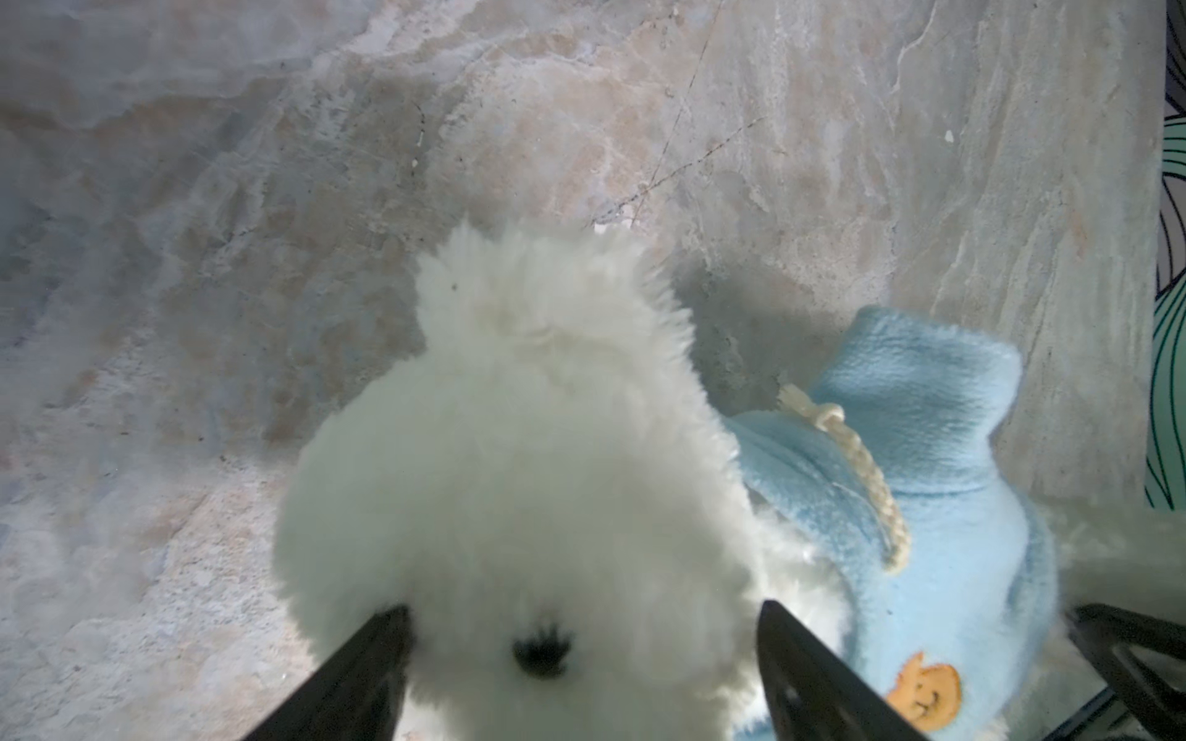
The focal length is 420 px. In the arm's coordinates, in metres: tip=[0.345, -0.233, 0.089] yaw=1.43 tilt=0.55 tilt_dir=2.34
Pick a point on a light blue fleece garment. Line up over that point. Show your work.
Light blue fleece garment: pixel (920, 379)
Spot straight below the gripper: (509, 507)
Offset right in the picture ≈ 0.118 m
Offset up in the picture ≈ 0.049 m
Picture right, in the arm's axes = (cos(yaw), sin(yaw)) = (cos(1.43), sin(1.43)) = (0.140, 0.990)
Picture up, in the arm's axes = (-sin(yaw), cos(yaw)) = (-0.990, 0.140)
Move = offset right · picture right + offset up · picture up = 0.118 · (0.140, 0.990) + 0.049 · (-0.990, 0.140) = (-0.032, 0.124) m
New position = tip + move = (0.345, -0.233) + (-0.032, 0.124) = (0.313, -0.109) m
Distance to move = √((-0.032)² + 0.124²) = 0.128 m
Lined up before the move (within 0.02 m)? 0.128 ≥ 0.02, so no
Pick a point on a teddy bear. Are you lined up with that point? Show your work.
Teddy bear: pixel (871, 500)
Spot straight below the gripper: (509, 507)
Offset right in the picture ≈ 0.089 m
Offset up in the picture ≈ 0.017 m
Picture right, in the arm's axes = (cos(yaw), sin(yaw)) = (cos(1.43), sin(1.43)) = (0.140, 0.990)
Picture up, in the arm's axes = (-sin(yaw), cos(yaw)) = (-0.990, 0.140)
Move = offset right · picture right + offset up · picture up = 0.089 · (0.140, 0.990) + 0.017 · (-0.990, 0.140) = (-0.004, 0.090) m
New position = tip + move = (0.345, -0.233) + (-0.004, 0.090) = (0.341, -0.143) m
Distance to move = √((-0.004)² + 0.090²) = 0.090 m
Lined up (within 0.02 m)? 0.090 ≥ 0.02, so no
